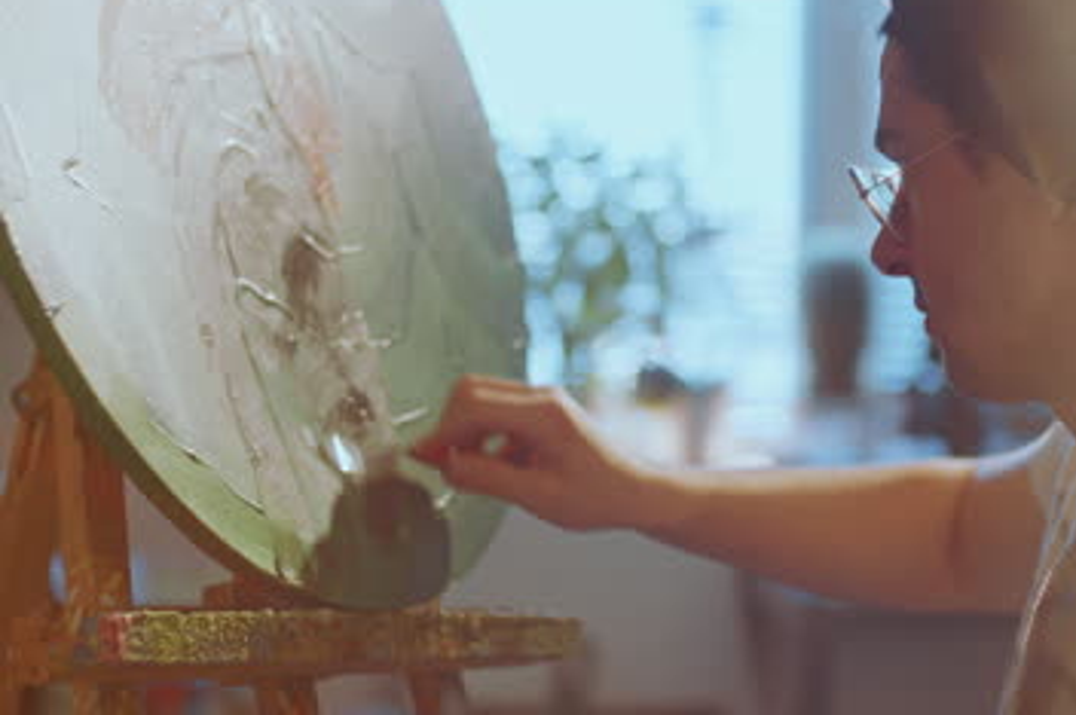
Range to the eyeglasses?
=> 1.55 metres
